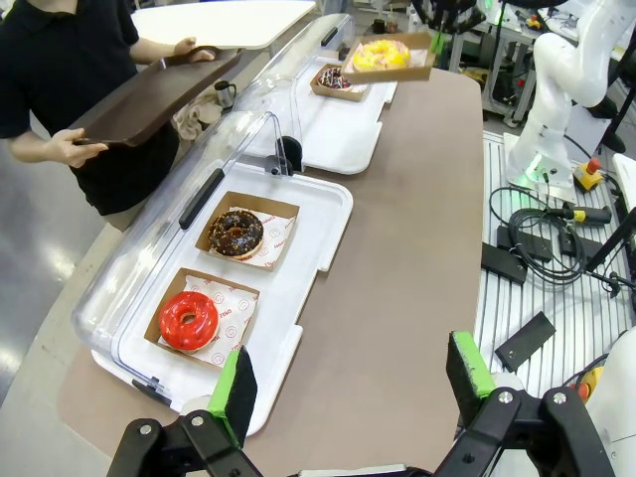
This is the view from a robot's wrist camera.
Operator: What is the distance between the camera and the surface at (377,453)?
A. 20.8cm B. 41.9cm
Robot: B
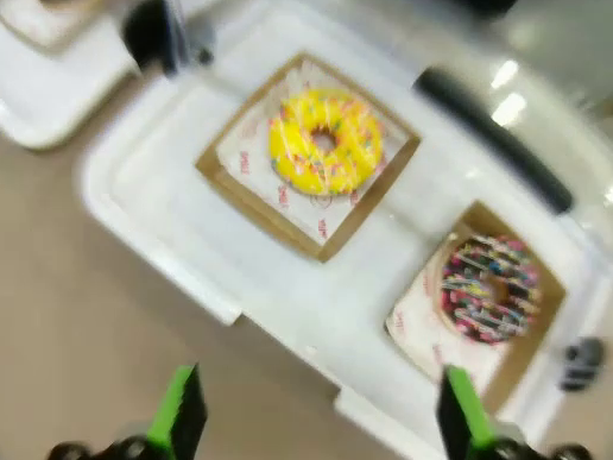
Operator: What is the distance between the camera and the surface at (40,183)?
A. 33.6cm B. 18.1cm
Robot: A
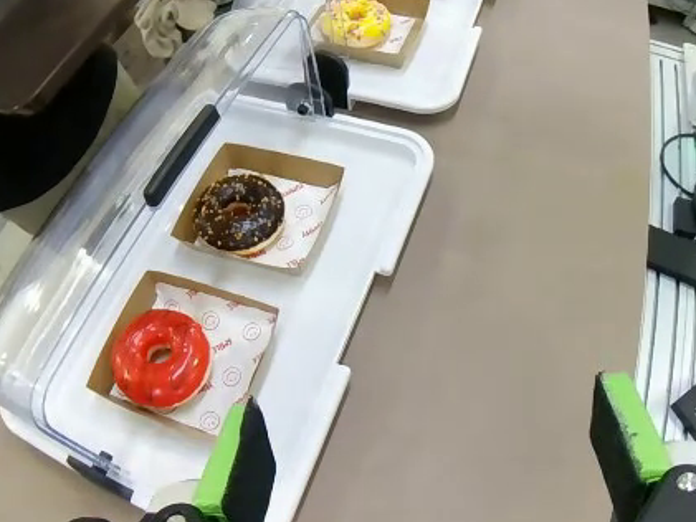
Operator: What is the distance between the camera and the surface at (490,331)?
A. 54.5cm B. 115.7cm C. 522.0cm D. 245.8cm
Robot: A
